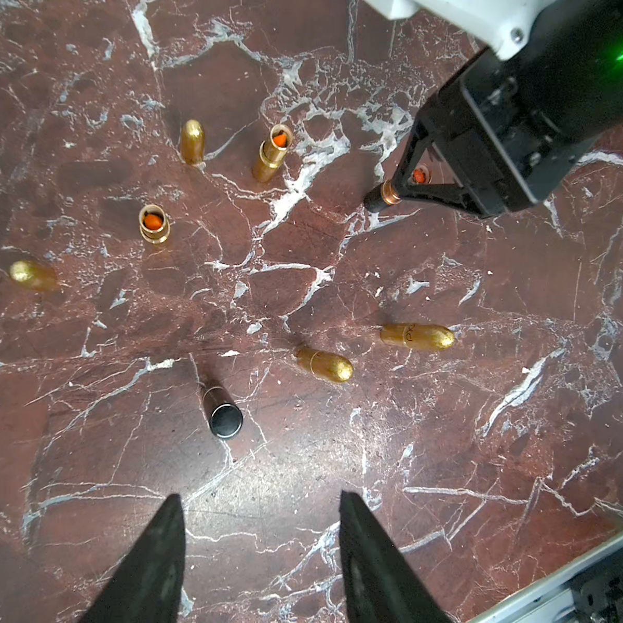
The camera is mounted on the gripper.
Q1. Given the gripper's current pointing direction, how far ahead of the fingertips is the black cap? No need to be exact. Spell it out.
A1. nine centimetres

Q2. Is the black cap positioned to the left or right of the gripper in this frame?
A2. left

